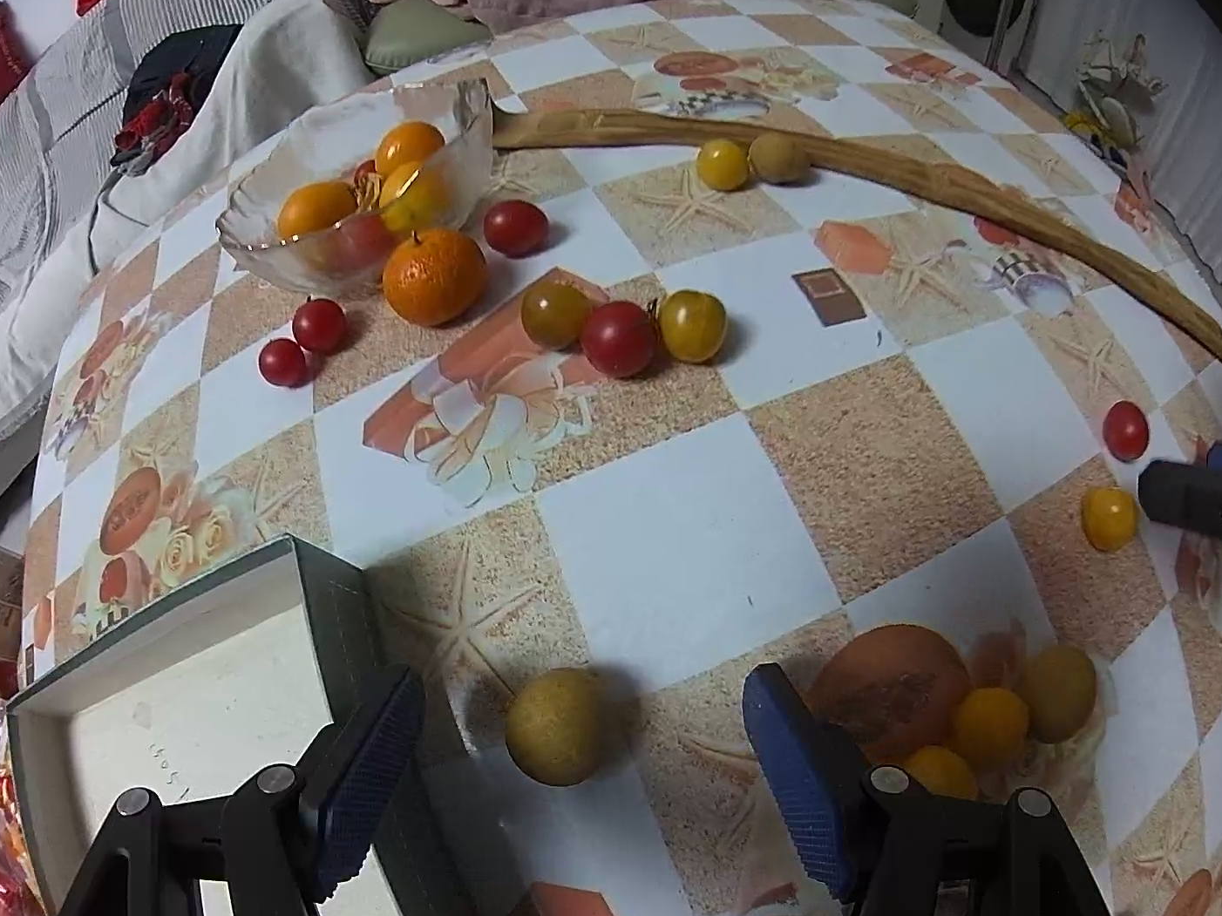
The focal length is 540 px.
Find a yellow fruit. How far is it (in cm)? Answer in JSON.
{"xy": [987, 738], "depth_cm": 9.8}
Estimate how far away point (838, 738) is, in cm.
8.3
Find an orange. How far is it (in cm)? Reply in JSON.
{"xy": [435, 274], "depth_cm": 15.8}
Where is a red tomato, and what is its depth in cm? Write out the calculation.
Location: (619, 336)
Endpoints: (592, 311), (646, 366)
Apparent span = sqrt((646 - 592)^2 + (366 - 311)^2) = 77 px
True span ≈ 2.2 cm
Depth = focal length * true span / apparent span = 540 * 2.2 / 77 = 15.4 cm
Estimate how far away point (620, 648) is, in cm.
13.6
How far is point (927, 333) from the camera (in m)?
0.15
